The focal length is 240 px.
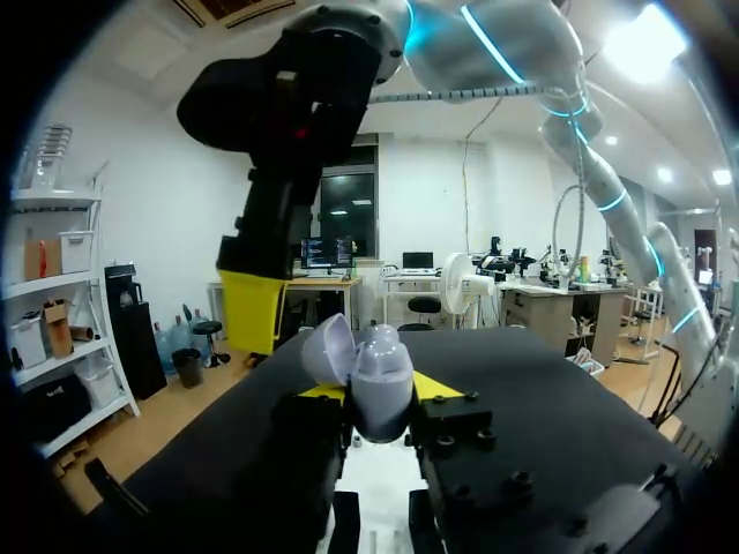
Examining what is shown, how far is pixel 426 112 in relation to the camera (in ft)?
7.003

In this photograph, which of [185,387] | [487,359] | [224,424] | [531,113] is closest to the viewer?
[224,424]

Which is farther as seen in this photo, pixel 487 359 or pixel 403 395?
pixel 487 359

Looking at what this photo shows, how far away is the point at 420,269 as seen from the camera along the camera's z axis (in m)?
2.533

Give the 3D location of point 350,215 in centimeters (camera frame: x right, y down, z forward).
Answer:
(-38.0, -85.2, 299.6)

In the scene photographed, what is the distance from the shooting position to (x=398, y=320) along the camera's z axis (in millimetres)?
2518

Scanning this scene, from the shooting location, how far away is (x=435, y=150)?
8.800ft

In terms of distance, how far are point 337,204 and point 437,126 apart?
1608mm

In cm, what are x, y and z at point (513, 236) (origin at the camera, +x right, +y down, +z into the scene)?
(151.9, -52.9, 245.2)

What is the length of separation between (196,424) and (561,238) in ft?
11.238

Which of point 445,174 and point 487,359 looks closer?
point 487,359

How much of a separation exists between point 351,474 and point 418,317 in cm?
230.6

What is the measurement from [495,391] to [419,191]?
276.2 centimetres

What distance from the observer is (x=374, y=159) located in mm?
2871

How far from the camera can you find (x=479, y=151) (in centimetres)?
260.1

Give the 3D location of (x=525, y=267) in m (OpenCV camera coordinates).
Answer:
(1.118, -0.116, 1.627)

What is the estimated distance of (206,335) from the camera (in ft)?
6.043

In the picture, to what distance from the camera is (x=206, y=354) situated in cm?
178.5

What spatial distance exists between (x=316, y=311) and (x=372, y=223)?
132.1 cm

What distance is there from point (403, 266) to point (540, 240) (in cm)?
169.0

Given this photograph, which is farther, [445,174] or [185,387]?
[445,174]

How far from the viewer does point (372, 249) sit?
118.09 inches

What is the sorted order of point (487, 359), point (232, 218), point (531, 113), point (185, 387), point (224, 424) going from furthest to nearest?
point (232, 218) > point (531, 113) > point (185, 387) > point (487, 359) > point (224, 424)
